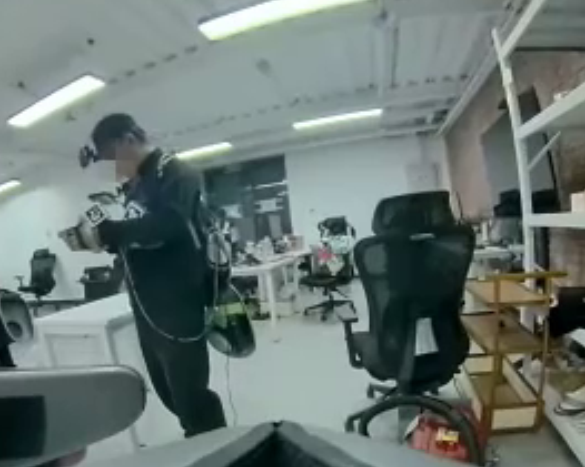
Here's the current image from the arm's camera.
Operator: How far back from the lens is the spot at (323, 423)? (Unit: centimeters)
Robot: 166.5 cm
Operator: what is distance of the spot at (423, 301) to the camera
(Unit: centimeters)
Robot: 133.3 cm
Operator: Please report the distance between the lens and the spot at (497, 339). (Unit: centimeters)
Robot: 129.4 cm
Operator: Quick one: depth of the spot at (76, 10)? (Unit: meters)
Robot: 1.986 m
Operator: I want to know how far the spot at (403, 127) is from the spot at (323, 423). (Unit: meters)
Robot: 4.470 m
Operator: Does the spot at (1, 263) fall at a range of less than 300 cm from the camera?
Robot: no
